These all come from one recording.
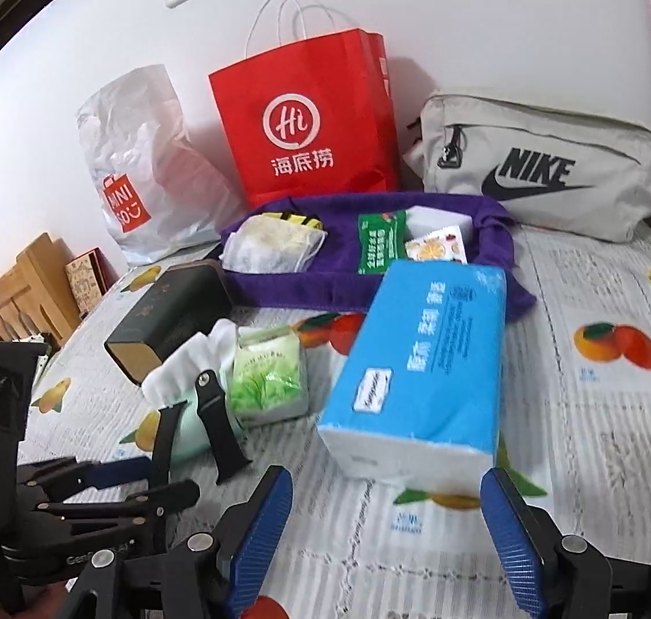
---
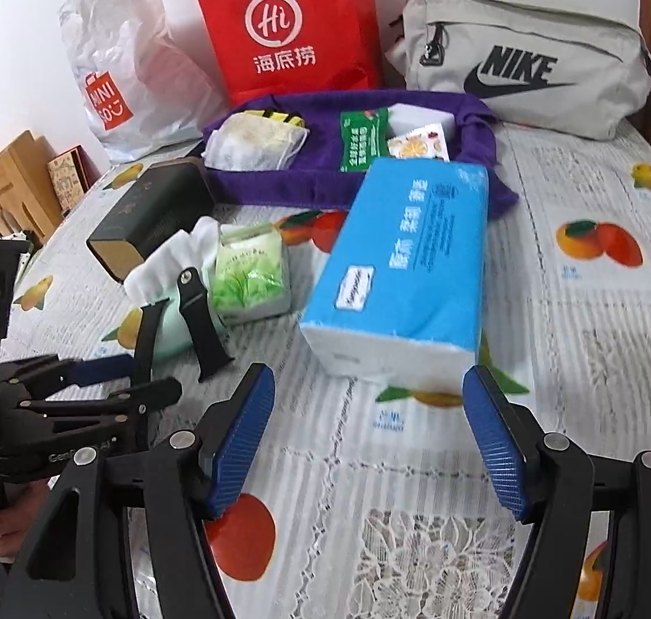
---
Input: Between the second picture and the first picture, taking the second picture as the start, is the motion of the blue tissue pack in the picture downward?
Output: yes
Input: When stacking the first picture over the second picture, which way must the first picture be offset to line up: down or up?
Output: up
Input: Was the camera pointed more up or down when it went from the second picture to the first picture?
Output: up
